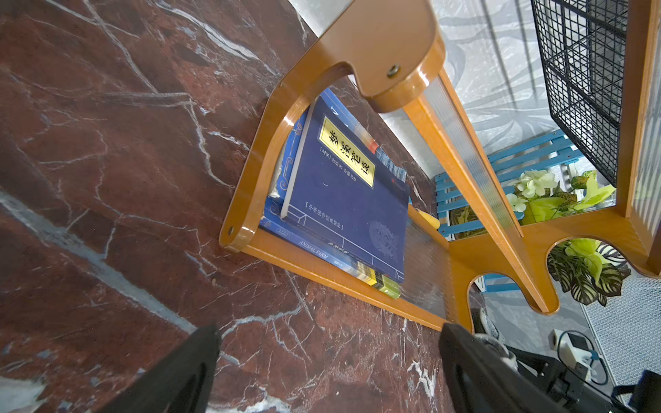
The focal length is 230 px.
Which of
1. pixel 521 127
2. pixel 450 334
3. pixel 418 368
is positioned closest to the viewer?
pixel 450 334

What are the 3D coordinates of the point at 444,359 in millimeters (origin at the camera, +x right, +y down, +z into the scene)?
(46, 58, 92)

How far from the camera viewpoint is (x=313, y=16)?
0.403 metres

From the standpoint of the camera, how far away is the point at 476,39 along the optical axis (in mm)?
414

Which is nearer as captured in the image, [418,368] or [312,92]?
[312,92]

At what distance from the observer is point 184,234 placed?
0.164 m

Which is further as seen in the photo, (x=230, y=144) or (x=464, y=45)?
(x=464, y=45)

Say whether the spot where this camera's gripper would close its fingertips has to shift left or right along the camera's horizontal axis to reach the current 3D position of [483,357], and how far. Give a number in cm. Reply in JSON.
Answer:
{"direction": "right", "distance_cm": 4.8}

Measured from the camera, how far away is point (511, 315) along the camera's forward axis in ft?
2.336

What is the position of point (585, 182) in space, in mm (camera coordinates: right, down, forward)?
(501, -43, 452)

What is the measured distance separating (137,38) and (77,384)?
21.5 cm

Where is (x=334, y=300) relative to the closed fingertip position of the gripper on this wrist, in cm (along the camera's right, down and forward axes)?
(0.6, 4.7, 15.7)

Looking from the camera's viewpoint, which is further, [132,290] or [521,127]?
[521,127]

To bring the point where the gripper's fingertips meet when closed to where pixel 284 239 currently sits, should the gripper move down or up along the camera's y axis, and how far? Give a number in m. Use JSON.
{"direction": "up", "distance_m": 0.024}

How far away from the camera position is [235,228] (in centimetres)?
16.1

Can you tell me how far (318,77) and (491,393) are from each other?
176 mm

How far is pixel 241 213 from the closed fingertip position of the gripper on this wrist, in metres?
0.105

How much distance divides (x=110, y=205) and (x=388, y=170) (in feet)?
0.906

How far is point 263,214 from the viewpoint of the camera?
176 mm

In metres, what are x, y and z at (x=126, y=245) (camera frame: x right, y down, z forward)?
(-0.122, 0.022, 0.139)

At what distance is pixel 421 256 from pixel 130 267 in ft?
1.387

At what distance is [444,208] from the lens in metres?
0.618

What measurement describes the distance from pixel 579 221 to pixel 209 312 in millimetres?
552

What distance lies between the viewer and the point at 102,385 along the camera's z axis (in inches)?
4.61

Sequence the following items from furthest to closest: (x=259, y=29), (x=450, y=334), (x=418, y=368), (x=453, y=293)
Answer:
1. (x=453, y=293)
2. (x=418, y=368)
3. (x=259, y=29)
4. (x=450, y=334)

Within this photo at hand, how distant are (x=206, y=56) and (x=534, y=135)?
0.704 metres

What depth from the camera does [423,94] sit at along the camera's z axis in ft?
0.359
